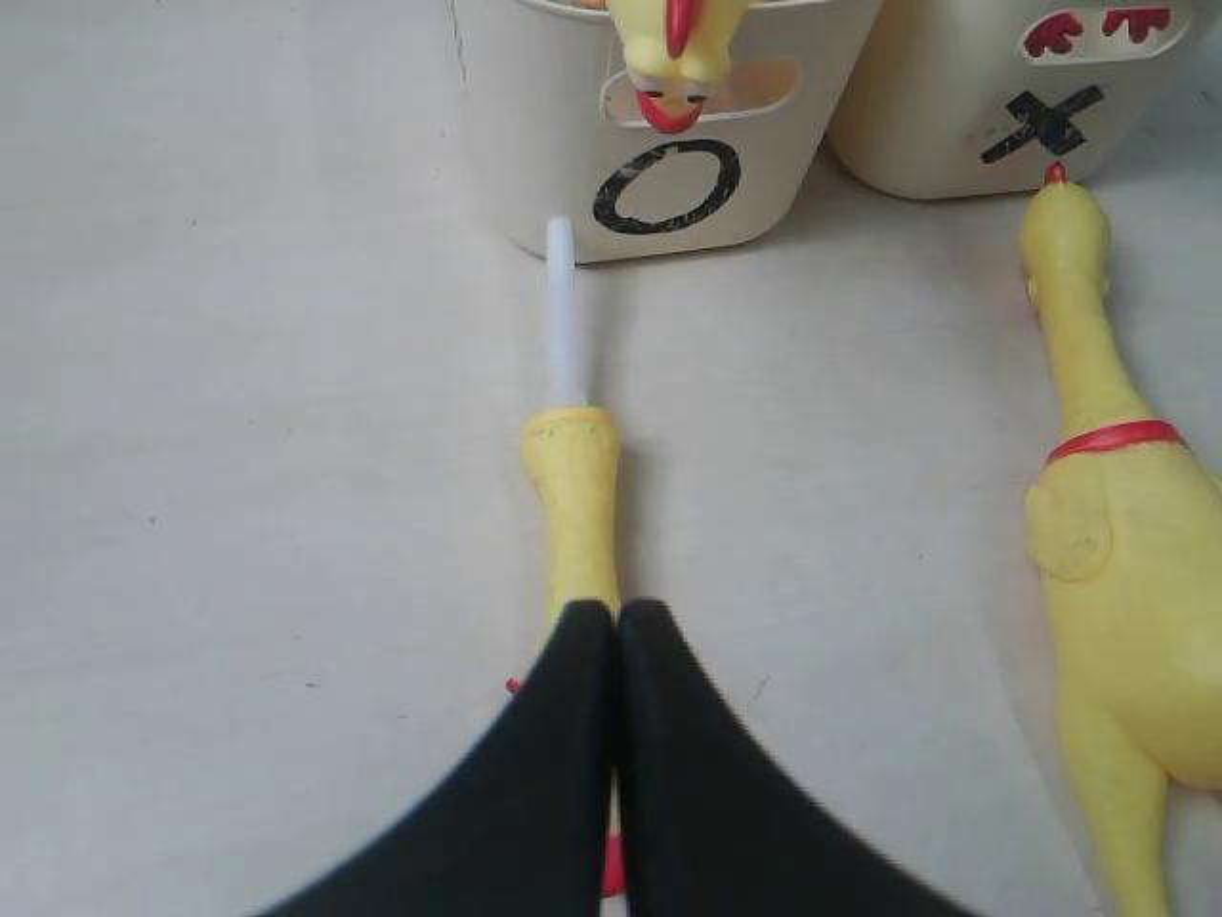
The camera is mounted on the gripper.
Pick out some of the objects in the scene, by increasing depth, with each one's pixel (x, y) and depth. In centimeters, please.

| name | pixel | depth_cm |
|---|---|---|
| yellow rubber chicken | [676, 52] | 20.8 |
| yellow rubber chicken | [1125, 520] | 33.6 |
| white plastic bin | [554, 125] | 36.3 |
| white plastic bin | [944, 98] | 42.2 |

